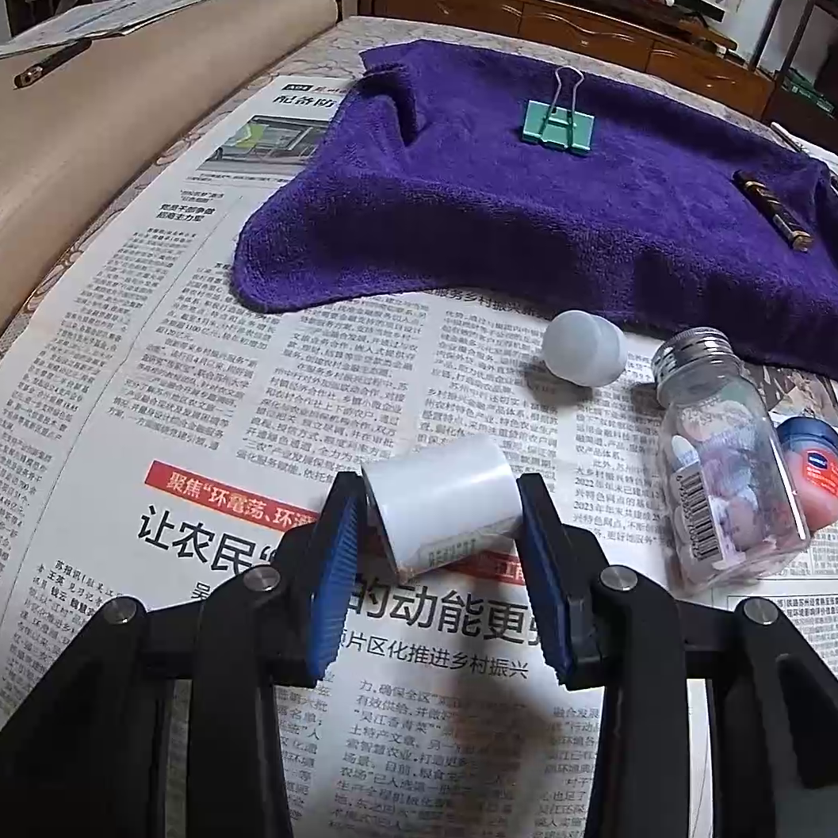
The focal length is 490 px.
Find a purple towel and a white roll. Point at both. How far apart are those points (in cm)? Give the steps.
Purple towel: pixel (421, 189), depth ≈ 16.0 cm
White roll: pixel (443, 504), depth ≈ 9.9 cm
Offset in the image plane ≈ 8.9 cm
Depth offset = 16.0 − 9.9 = 6.1 cm
Total distance = √(offset in the image plane² + depth offset²) = √(8.9² + 6.1²) = 10.8 cm
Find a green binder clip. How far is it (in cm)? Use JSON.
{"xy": [553, 124], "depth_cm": 26.0}
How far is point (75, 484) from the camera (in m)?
0.115
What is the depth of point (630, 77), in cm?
43.4
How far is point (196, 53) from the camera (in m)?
0.246
